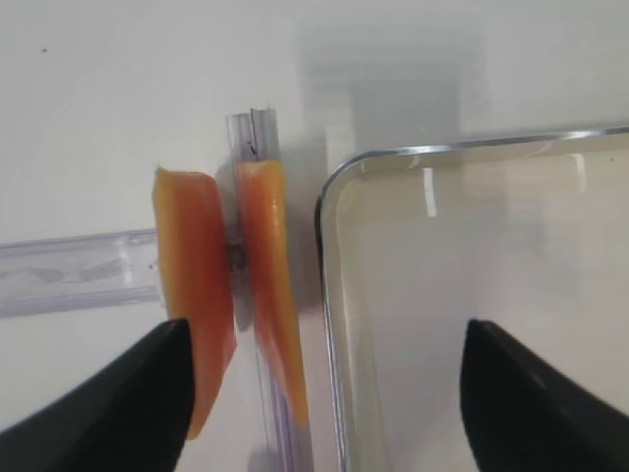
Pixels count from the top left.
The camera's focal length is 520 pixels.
range the cheese at (197, 287) to point (504, 443): 4.2 in
range to the cheese at (197, 287): 6.8 in
farther from viewpoint point (504, 443) vs point (238, 403): point (238, 403)
nearest to cam (point (615, 450)|point (15, 219)): point (615, 450)
